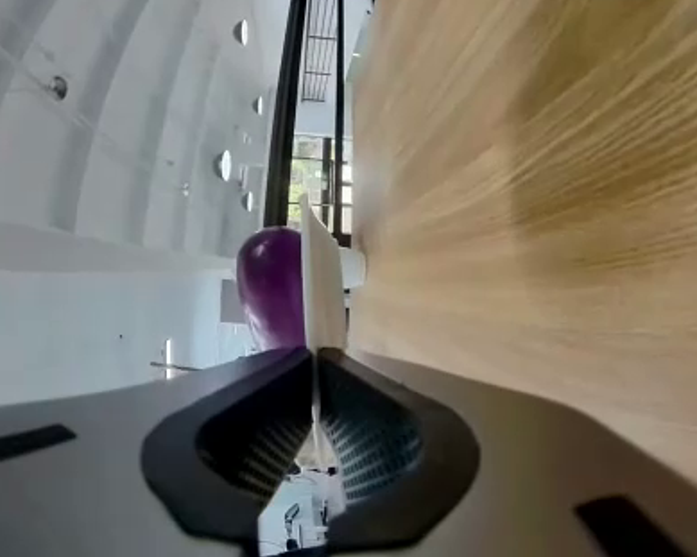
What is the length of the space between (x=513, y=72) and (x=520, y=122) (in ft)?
0.133

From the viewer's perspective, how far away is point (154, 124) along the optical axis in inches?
128.55

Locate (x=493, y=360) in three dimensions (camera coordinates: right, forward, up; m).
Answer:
(0.112, 0.204, -0.066)

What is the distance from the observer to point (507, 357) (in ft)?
0.619

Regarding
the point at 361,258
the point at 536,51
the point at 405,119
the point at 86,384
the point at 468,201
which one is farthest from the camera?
the point at 86,384

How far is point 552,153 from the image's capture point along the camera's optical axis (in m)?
0.136

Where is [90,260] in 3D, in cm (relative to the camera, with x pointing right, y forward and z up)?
(-143.3, 113.8, 2.8)

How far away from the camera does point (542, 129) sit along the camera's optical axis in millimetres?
140

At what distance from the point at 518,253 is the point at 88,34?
161.97 inches

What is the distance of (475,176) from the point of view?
0.711 ft

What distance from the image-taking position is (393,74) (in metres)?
0.390

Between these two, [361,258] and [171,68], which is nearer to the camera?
[361,258]

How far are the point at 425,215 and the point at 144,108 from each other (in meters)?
4.743

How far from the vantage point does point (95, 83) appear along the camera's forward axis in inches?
71.65

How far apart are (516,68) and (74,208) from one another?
3.755m

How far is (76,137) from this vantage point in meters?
1.825

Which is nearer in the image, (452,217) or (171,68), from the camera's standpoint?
(452,217)

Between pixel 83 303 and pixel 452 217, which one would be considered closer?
pixel 452 217

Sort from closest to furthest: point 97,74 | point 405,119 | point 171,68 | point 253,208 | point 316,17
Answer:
point 405,119
point 97,74
point 171,68
point 316,17
point 253,208

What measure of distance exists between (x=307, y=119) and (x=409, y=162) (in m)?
8.186

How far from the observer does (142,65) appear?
8.154 ft

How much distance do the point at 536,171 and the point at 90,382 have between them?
177.03 inches

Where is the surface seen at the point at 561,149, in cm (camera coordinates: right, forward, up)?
(12.9, 12.9, 6.9)
